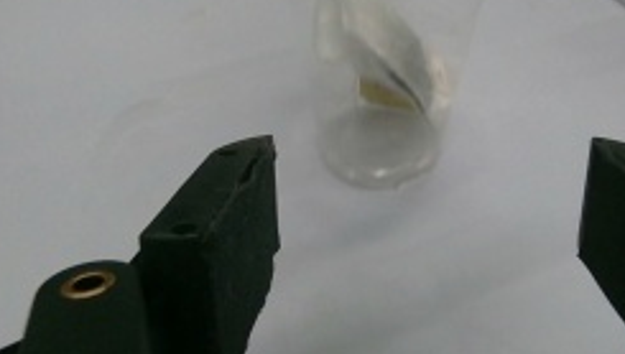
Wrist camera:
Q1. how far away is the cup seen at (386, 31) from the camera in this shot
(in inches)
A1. 5.7

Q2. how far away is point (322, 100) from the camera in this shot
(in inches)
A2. 7.3

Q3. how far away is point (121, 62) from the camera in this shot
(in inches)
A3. 10.6

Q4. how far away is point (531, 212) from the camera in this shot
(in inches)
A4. 7.9

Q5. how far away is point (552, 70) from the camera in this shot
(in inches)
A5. 9.8

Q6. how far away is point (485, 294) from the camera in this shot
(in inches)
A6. 7.2

